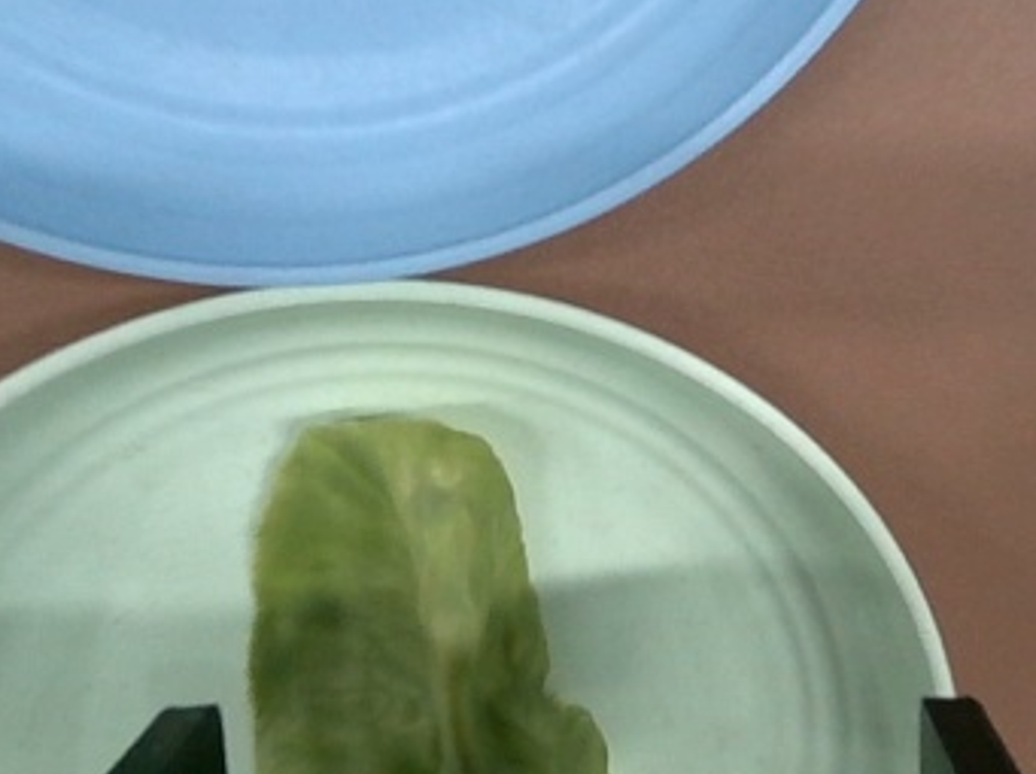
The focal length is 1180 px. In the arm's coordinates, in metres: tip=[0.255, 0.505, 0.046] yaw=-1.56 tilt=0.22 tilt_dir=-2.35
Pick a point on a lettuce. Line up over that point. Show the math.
Lettuce: pixel (426, 726)
Going straight down, the gripper lands at: (552, 556)
Offset right in the image ≈ -0.022 m
Offset up in the image ≈ -0.014 m
Image right, in the arm's axes = (cos(yaw), sin(yaw)) = (cos(-1.56), sin(-1.56)) = (0.011, -1.000)
Image up, in the arm's axes = (-sin(yaw), cos(yaw)) = (1.000, 0.011)
Move = offset right × image right + offset up × image up = -0.022 × (0.011, -1.000) + (-0.014) × (1.000, 0.011) = (-0.014, 0.022) m
New position = tip + move = (0.255, 0.505) + (-0.014, 0.022) = (0.241, 0.527) m
Length of the move = √((-0.014)² + 0.022²) = 0.026 m
Lined up before moving (within 0.02 m)? 0.026 ≥ 0.02, so no
